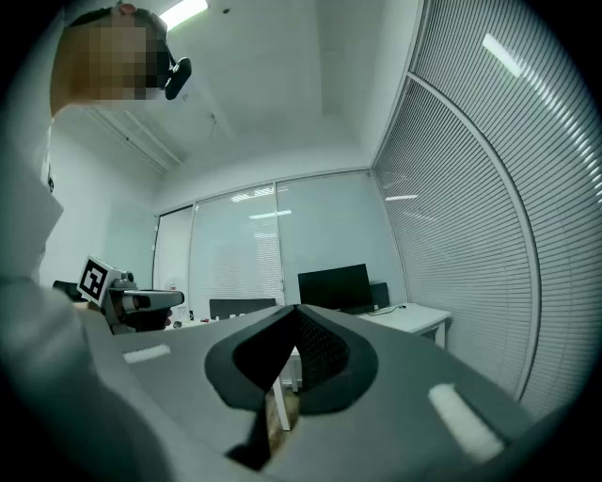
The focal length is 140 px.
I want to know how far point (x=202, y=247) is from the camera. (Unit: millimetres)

Roughly 1632 mm from the viewpoint.

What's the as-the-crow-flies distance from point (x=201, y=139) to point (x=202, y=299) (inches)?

Straight line: 110.6 in.

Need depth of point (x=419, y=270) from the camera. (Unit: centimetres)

The depth is 102.7 cm.

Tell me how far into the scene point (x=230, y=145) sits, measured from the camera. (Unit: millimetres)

2044 mm from the camera.

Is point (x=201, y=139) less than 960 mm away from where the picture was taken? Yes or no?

no

